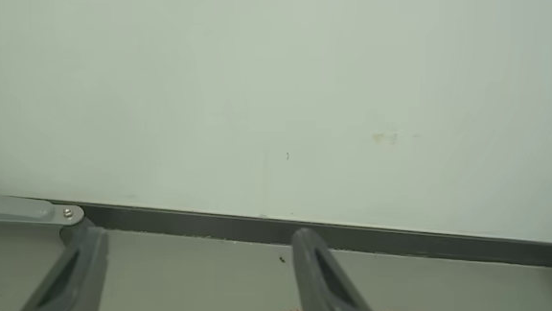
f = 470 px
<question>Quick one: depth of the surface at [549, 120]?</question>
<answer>around 65.4 cm</answer>
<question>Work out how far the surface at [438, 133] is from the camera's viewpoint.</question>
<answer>around 66.1 cm</answer>
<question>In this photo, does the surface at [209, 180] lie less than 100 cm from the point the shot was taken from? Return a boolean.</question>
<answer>true</answer>
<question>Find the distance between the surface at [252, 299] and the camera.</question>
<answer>around 64.3 cm</answer>
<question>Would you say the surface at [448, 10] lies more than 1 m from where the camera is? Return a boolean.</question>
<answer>false</answer>
